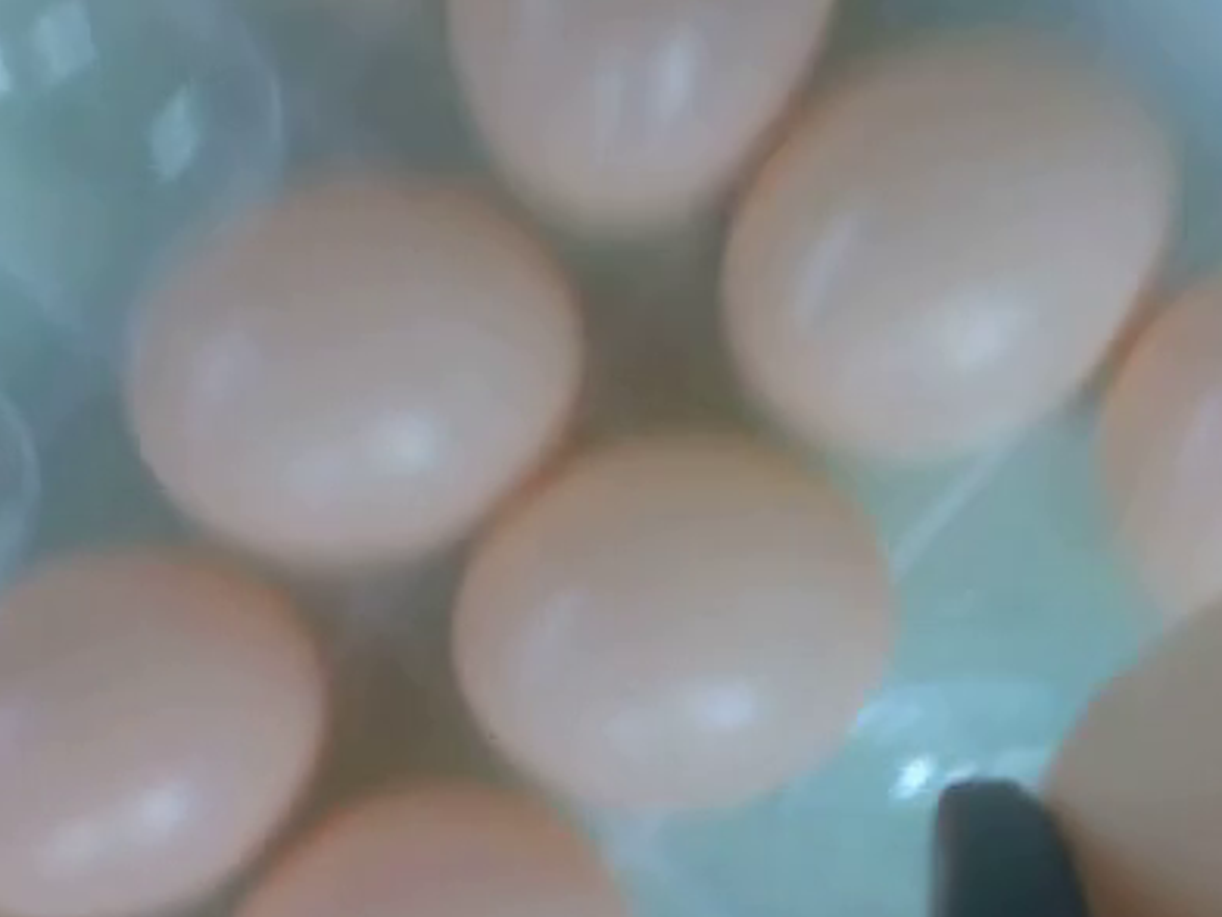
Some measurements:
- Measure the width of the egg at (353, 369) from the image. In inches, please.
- 2in
